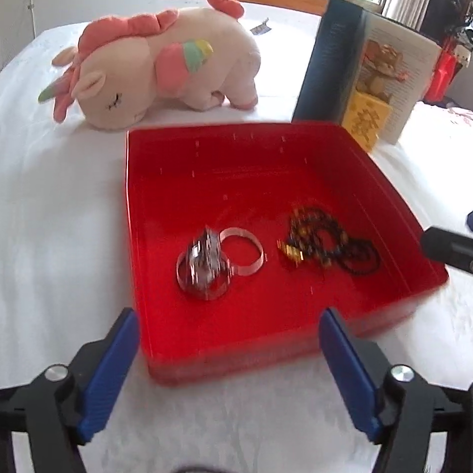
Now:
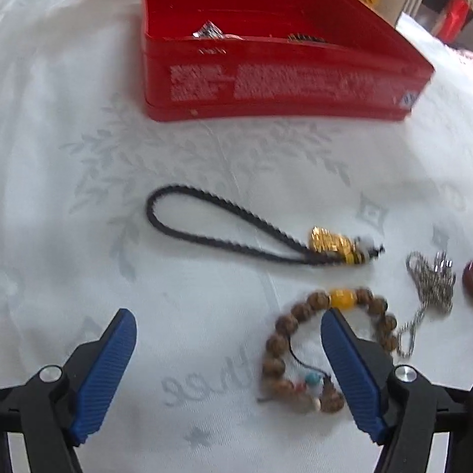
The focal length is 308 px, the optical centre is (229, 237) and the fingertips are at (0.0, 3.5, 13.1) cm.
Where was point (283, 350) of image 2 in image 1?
out of view
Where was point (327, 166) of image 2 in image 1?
[326, 417]
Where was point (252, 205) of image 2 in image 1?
out of view
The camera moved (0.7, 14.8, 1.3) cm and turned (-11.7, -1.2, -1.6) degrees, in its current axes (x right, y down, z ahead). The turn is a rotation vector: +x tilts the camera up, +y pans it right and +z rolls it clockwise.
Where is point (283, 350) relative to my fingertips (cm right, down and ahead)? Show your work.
Same point in image 1: out of view, so can't triangulate
Depth by eye ≈ 14.1 cm
Right of the camera ≈ 2.6 cm
Down from the camera ≈ 5.5 cm
Offset = (right, down, depth) − fingertips = (2.6, 5.5, 14.1) − (0.0, 3.5, 13.1) = (2.6, 2.0, 1.0) cm
Would closing now pinch that exact spot? no
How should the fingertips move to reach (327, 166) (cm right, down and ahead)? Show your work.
Same point in image 1: (326, 417)
Lens distortion: too large to triangulate
Depth by eye ≈ 21.0 cm
Right of the camera ≈ 7.1 cm
Down from the camera ≈ -5.2 cm
Offset = (right, down, depth) − fingertips = (7.1, -5.2, 21.0) − (0.0, 3.5, 13.1) = (7.1, -8.7, 7.9) cm
Would closing now pinch that exact spot? no
